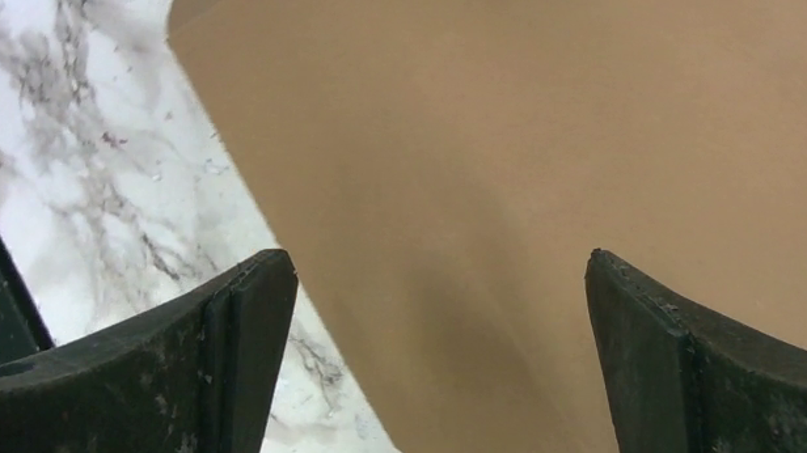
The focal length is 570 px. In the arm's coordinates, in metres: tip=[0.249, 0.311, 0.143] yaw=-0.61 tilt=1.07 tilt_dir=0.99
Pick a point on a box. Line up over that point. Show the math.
Box: at (557, 67)
Where the gripper would land: (455, 273)
Error right in the image ≈ 0.041 m
Error up in the image ≈ 0.080 m
Image right, in the arm's axes = (cos(yaw), sin(yaw)) = (cos(-0.61), sin(-0.61)) = (0.820, -0.573)
Image up, in the arm's axes = (-sin(yaw), cos(yaw)) = (0.573, 0.820)
Move = error right × image right + error up × image up = 0.041 × (0.820, -0.573) + 0.080 × (0.573, 0.820) = (0.079, 0.042) m
Target = tip + move = (0.249, 0.311) + (0.079, 0.042) = (0.328, 0.353) m
Distance to move = √(0.079² + 0.042²) = 0.089 m
Already lined up (within 0.02 m)? 0.089 ≥ 0.02, so no
